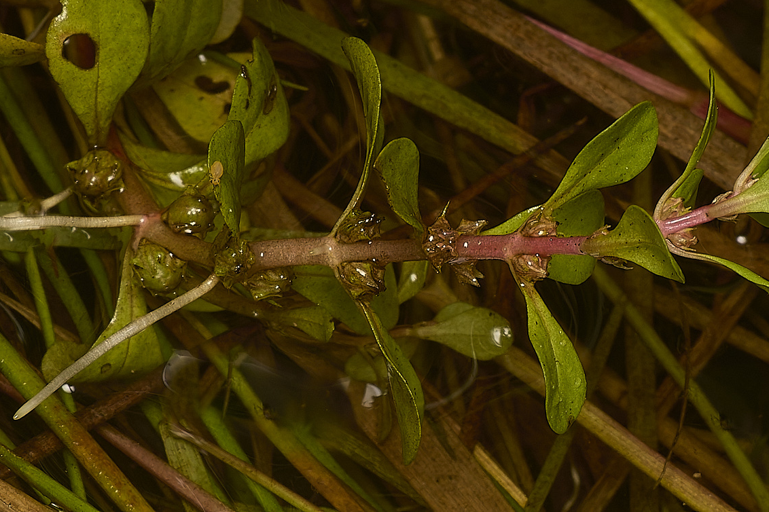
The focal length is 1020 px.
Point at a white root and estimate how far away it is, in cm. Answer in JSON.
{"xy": [116, 342], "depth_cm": 6.1}
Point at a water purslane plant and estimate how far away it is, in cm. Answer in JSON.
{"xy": [353, 255], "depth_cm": 5.9}
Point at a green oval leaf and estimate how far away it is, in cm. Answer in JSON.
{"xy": [111, 43], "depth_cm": 6.5}
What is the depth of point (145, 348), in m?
0.070
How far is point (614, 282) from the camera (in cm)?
8.2
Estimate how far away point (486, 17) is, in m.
0.084
